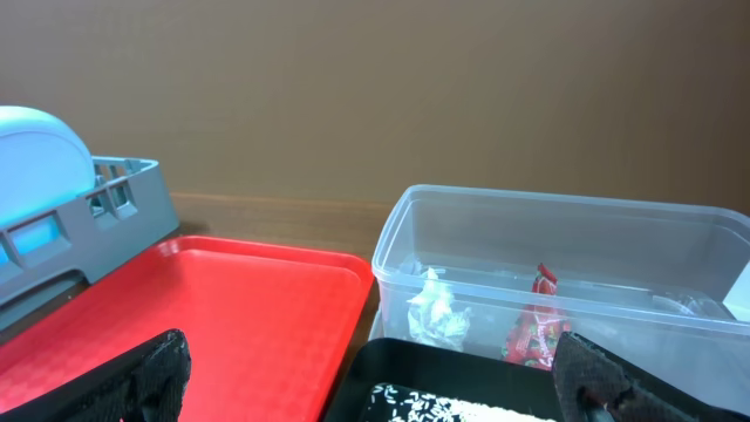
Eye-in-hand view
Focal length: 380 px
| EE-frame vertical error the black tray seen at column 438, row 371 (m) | 0.163 down |
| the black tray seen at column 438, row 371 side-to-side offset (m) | 0.051 to the right |
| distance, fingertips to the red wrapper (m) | 0.220 |
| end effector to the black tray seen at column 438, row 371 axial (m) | 0.143 |
